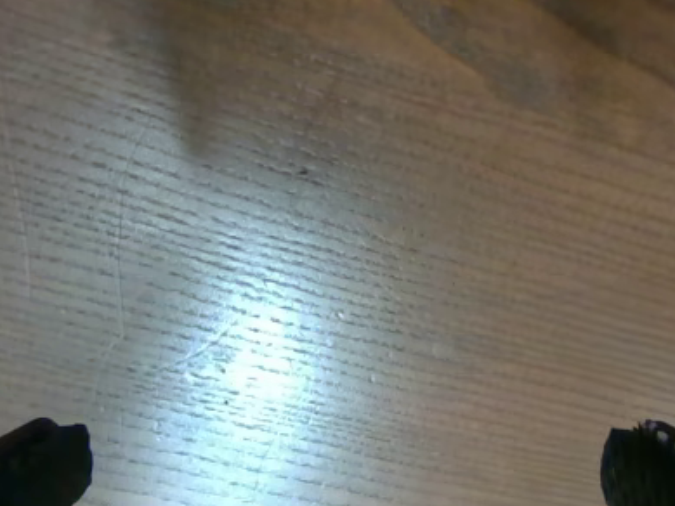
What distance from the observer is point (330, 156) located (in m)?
0.148

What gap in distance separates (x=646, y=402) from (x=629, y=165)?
0.295ft

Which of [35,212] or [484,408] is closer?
[35,212]

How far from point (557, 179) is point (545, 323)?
0.047 meters

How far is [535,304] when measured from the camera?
172 millimetres

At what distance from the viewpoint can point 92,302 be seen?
16.1 centimetres

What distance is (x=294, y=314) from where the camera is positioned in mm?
168

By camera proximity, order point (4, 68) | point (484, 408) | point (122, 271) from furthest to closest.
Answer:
point (484, 408), point (122, 271), point (4, 68)

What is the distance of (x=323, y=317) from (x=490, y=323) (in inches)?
2.03

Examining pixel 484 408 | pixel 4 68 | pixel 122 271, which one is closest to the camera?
pixel 4 68

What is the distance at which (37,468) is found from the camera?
0.086 m

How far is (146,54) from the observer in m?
0.134

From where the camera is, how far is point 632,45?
14.0 centimetres

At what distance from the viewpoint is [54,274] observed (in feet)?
0.514

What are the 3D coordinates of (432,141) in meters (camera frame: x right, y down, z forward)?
(0.025, -0.029, 0.148)

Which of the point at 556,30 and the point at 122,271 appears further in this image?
the point at 122,271

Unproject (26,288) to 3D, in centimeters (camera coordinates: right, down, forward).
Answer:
(-8.6, 1.0, 15.8)

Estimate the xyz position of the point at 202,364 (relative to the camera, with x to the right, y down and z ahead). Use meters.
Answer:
(-0.041, 0.034, 0.173)

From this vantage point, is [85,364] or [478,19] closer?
[478,19]

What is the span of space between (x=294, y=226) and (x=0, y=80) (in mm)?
78

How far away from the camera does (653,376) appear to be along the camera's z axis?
0.188 metres

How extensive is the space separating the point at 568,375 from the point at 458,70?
10.8 centimetres

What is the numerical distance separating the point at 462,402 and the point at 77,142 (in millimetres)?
139
